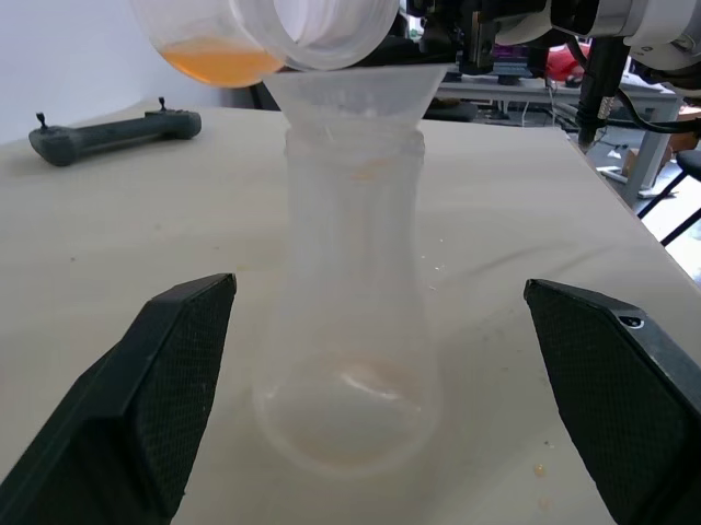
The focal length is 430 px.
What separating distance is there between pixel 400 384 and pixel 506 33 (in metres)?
0.19

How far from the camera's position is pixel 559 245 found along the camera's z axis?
1.174 ft

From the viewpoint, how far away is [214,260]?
0.33m

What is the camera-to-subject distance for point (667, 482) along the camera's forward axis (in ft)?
0.20

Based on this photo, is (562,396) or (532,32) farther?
(532,32)

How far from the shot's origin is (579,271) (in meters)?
0.32

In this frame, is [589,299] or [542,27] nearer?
[589,299]

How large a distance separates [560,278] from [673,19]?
0.556 feet

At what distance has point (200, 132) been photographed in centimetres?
70.3

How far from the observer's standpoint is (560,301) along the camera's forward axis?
90 millimetres

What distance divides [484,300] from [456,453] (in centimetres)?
12.5

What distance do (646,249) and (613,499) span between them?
1.156 feet

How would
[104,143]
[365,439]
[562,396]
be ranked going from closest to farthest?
[562,396]
[365,439]
[104,143]

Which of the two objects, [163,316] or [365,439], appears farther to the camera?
[365,439]

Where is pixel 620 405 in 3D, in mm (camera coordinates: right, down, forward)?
(44, 23, 70)

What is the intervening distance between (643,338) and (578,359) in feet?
0.05

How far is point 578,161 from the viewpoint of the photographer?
565 mm

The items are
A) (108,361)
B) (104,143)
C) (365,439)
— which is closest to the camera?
(108,361)

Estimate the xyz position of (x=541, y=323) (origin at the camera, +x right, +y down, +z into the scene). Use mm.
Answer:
(45, 14, 99)

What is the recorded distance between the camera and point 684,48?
0.28 metres

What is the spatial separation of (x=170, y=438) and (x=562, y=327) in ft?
0.25

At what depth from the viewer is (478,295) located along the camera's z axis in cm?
29.0

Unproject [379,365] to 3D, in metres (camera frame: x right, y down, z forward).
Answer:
(0.016, 0.054, 0.230)
